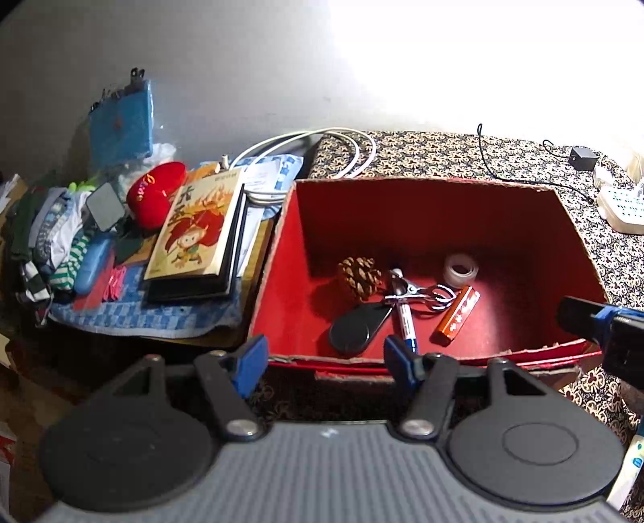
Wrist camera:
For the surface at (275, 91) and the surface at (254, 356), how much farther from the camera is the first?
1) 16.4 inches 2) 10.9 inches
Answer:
1)
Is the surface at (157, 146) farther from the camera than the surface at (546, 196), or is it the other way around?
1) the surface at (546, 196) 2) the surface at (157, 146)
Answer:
2)
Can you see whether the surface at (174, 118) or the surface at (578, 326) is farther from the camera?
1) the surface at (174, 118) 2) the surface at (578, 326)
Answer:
1)
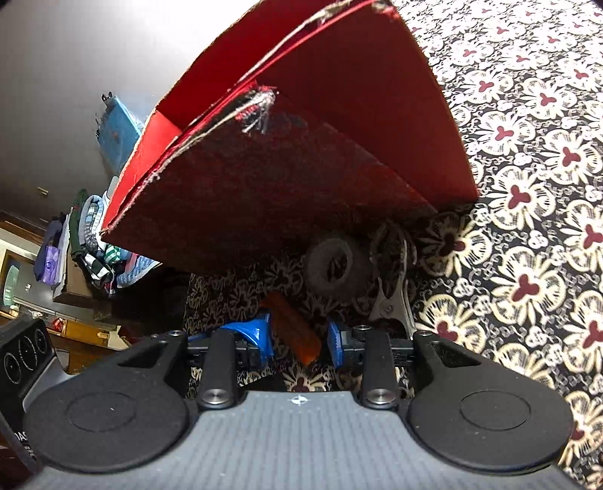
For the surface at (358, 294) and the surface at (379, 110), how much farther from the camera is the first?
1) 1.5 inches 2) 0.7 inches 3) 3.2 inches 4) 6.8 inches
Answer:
3)
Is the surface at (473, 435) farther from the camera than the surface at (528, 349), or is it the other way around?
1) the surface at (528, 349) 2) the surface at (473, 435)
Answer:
1)
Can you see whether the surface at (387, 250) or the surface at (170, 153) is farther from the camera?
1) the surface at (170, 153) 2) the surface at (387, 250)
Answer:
2)
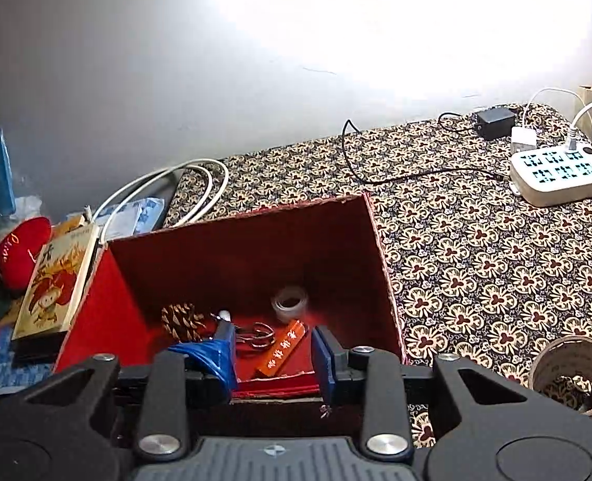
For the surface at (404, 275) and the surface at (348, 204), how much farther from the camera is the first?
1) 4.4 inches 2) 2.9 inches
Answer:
2)
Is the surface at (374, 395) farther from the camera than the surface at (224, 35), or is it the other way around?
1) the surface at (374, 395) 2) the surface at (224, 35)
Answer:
2)
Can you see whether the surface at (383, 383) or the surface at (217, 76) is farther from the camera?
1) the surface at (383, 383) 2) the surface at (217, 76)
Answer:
2)
